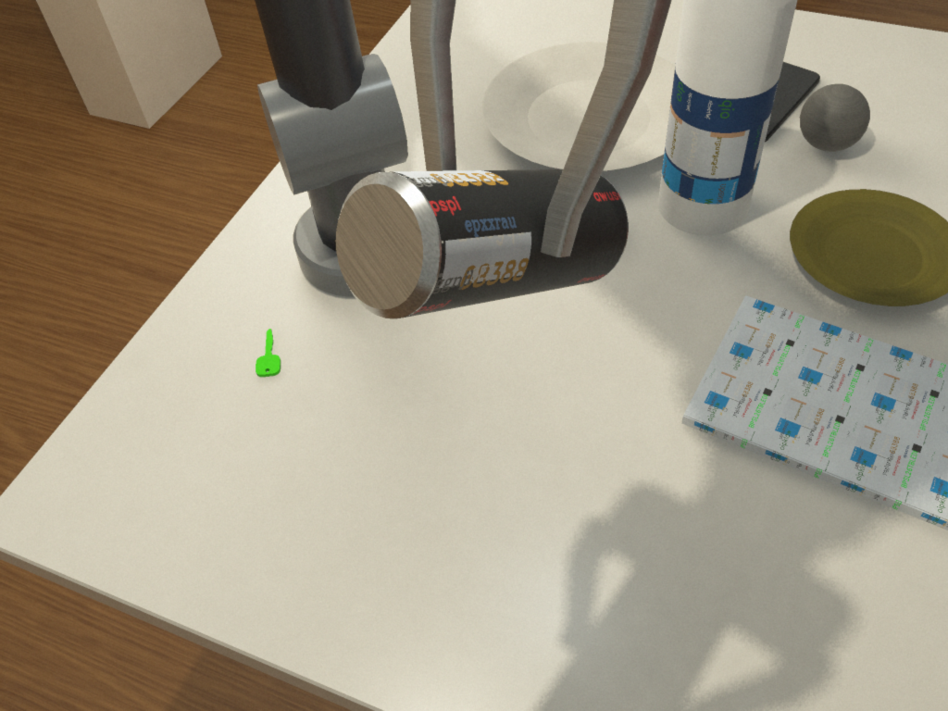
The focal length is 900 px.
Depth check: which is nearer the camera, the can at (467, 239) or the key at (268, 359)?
The can sits closer.
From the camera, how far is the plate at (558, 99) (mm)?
That's 1010 millimetres.
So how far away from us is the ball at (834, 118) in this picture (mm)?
The camera is 882 millimetres from the ball at (834, 118).
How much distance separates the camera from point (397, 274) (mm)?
Estimated at 319 millimetres.
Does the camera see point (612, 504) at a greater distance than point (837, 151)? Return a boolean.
False
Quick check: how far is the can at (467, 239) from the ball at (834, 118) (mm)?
Best guess: 693 millimetres.
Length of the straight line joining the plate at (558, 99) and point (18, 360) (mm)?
1288 millimetres
